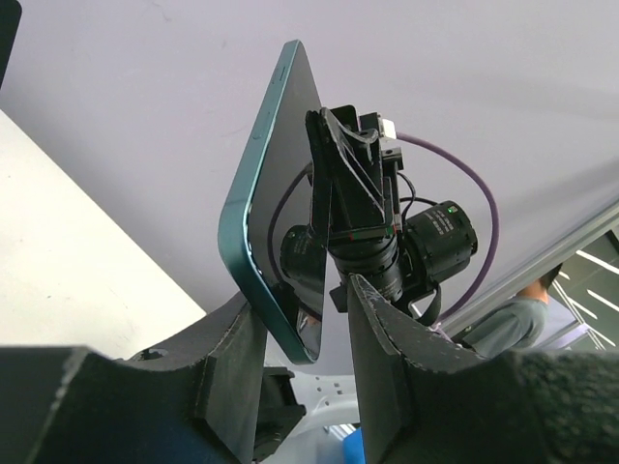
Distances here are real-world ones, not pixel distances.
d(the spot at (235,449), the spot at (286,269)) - 53 mm
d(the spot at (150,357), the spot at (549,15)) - 734 mm
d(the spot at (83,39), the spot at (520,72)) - 711 mm
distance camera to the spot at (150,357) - 70 mm
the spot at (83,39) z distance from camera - 616 mm
